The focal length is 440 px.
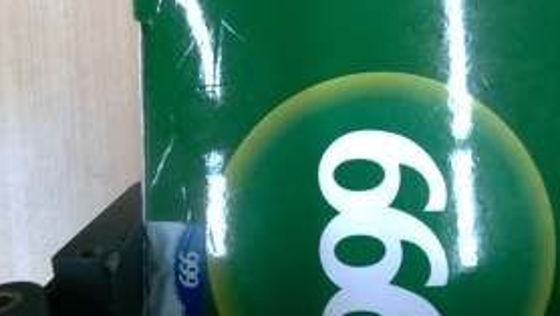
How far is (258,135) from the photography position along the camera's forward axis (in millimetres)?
73

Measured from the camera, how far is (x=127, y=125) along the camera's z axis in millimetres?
234

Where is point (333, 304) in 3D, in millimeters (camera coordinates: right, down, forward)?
(9, 24, 71)

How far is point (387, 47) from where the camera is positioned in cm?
7.0

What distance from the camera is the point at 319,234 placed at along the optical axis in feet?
0.235

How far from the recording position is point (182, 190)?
7.5cm

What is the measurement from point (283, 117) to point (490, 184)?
36 millimetres

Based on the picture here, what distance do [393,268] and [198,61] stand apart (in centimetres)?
4.7

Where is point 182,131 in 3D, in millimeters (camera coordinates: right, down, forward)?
(-16, -4, 75)

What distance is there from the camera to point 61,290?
69 millimetres

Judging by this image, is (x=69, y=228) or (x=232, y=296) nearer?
(x=232, y=296)

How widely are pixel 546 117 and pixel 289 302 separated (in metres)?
0.052

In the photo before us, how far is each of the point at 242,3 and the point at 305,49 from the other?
13 millimetres

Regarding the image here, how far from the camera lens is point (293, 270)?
2.84 inches

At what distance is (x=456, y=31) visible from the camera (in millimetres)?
68

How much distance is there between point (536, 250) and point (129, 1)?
0.229 meters

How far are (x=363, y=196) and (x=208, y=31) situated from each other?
37 millimetres

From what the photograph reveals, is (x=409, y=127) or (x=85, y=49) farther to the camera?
(x=85, y=49)

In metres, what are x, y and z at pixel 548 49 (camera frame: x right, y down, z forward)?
(0.044, -0.018, 0.067)

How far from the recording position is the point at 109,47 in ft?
0.775

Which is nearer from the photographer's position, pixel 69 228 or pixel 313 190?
pixel 313 190
